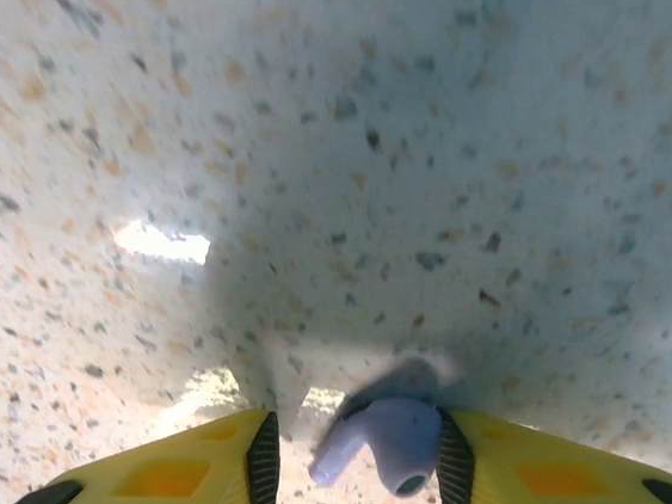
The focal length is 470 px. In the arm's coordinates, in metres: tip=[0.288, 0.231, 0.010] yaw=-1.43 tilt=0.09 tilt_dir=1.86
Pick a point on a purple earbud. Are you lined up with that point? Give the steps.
Purple earbud: at (390, 438)
Going straight down, the gripper lands at: (357, 431)
Offset right in the image ~ 0.007 m
Offset up in the image ~ 0.004 m
Image right, in the arm's axes = (cos(yaw), sin(yaw)) = (cos(-1.43), sin(-1.43)) = (0.140, -0.990)
Image up, in the arm's axes = (-sin(yaw), cos(yaw)) = (0.990, 0.140)
Move = offset right * image right + offset up * image up = 0.007 * (0.140, -0.990) + 0.004 * (0.990, 0.140) = (0.005, -0.006) m
Target = tip + move = (0.288, 0.231) + (0.005, -0.006) = (0.293, 0.225) m
Distance to move = sqrt(0.005**2 + (-0.006)**2) = 0.008 m
Lined up (within 0.02 m)? 0.008 < 0.02, so yes
